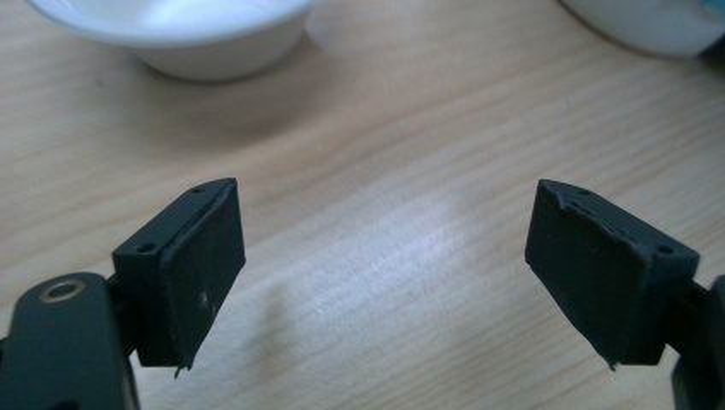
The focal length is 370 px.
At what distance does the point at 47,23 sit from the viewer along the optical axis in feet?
0.623

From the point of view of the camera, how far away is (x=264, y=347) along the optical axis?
4.59 inches

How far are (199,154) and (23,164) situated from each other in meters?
0.069

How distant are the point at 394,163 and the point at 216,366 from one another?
97 millimetres

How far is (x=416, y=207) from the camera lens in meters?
0.143

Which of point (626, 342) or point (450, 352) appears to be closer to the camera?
point (626, 342)

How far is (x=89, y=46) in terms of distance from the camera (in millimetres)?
182

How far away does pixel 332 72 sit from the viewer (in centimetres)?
17.9

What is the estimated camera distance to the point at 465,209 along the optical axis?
0.143 m

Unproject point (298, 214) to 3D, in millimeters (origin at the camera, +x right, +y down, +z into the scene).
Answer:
(-23, 4, 140)

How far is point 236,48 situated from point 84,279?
0.113 m

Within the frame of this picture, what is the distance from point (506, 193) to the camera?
0.147 metres

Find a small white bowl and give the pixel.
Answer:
(183, 28)

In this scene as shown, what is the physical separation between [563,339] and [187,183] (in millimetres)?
146

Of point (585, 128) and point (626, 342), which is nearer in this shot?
point (626, 342)

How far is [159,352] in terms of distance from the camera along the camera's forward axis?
68mm

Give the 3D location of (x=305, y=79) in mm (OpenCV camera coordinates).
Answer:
(-26, -59, 176)

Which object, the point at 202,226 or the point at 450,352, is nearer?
the point at 202,226
